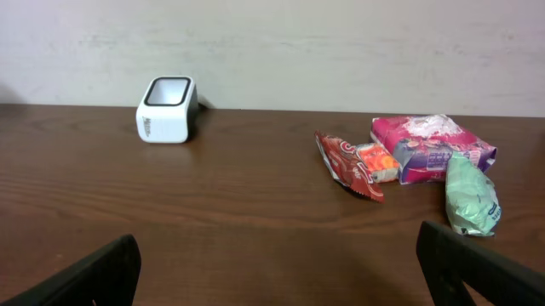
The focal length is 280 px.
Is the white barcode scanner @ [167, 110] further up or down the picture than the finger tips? up
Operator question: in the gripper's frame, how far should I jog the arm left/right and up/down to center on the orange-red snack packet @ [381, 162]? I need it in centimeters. right 15.3 centimeters, down 10.2 centimeters
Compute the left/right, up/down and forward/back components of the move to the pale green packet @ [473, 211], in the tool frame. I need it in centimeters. right 21.3 centimeters, down 10.5 centimeters, forward 16.5 centimeters
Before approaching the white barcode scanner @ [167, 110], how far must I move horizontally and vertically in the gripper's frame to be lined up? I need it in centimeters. left 17.2 centimeters, down 5.6 centimeters
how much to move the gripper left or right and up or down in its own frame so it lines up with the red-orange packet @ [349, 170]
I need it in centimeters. right 10.4 centimeters, down 10.4 centimeters
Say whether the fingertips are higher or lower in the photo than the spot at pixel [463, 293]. higher
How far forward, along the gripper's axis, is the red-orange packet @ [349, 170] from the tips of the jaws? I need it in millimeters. about 254 millimeters
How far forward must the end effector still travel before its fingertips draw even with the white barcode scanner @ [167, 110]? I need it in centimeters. about 36.8 centimeters
